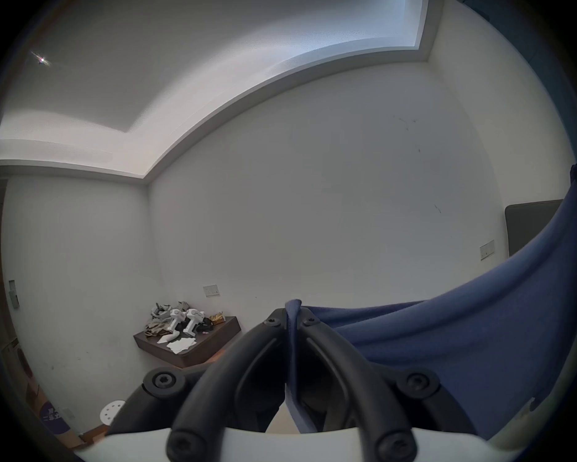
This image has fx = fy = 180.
[request] Find which of the spot at x=356, y=209 and the spot at x=248, y=210 lies farther from the camera. Reply in plain English.
[reply] The spot at x=248, y=210 is the farther one.
[request] Estimate the distance from the camera to the spot at x=292, y=135. (in millimetres) A rough figure will do. Reply in plain English.
[reply] That's 1115 mm.
[request] Identify whichever of the spot at x=168, y=168 and the spot at x=283, y=120 lies farther from the camera. Reply in plain English.
[reply] It would be the spot at x=168, y=168.
[request] What distance is the spot at x=296, y=296 from the camera at in millimetres? A rough figure will do. Reply in plain English.
[reply] The depth is 1137 mm.
[request] Find the real distance, not the image one, between the spot at x=248, y=210 and the spot at x=168, y=168. (in millimetres) A rough figure will do. Reply in plain English.
[reply] 1190 mm or so.
[request] I'd like the distance from the camera to the spot at x=177, y=317. (in millimetres) A rough figure will do. Reply in plain English.
[reply] Looks like 1137 mm.
